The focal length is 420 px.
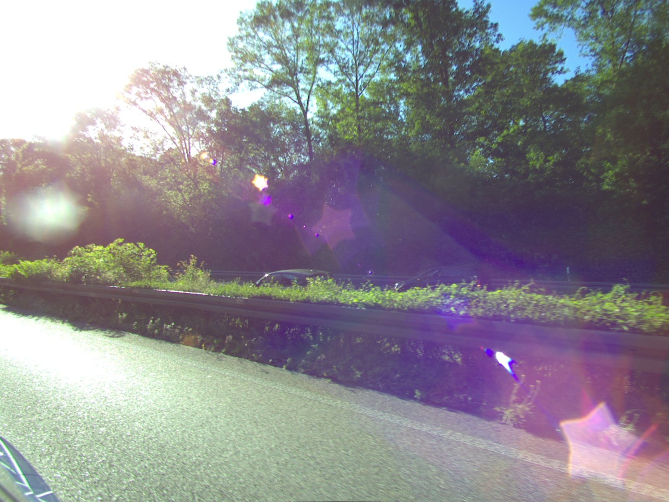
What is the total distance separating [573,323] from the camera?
375 cm

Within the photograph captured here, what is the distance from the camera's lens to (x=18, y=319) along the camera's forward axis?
1010cm

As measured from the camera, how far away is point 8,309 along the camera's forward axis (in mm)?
12262

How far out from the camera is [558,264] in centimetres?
1917

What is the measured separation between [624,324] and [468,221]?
19234mm

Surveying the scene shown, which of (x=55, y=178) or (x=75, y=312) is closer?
(x=75, y=312)

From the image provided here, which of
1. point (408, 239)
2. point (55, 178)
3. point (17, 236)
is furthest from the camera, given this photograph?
point (17, 236)

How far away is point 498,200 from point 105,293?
17.7 meters

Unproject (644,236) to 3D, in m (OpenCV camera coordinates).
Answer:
(12.86, -0.57, 17.06)

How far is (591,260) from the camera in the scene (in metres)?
18.1

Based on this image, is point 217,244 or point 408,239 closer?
point 408,239

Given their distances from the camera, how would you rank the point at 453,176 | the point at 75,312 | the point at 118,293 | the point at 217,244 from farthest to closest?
the point at 217,244 → the point at 453,176 → the point at 75,312 → the point at 118,293

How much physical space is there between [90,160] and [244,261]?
125ft

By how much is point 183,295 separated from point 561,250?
17.2 m

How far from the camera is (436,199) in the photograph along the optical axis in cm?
2718

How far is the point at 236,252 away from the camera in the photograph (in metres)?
33.5

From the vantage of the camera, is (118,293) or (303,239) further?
(303,239)

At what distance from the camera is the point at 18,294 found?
577 inches

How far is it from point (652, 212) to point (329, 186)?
17.1m

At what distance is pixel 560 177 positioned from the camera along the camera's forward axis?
65.8 feet

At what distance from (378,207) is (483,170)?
5.98 m

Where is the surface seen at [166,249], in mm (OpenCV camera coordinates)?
(-16871, -116, 42209)

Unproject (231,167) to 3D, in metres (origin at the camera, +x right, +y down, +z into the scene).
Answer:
(-12.28, -9.67, 49.75)
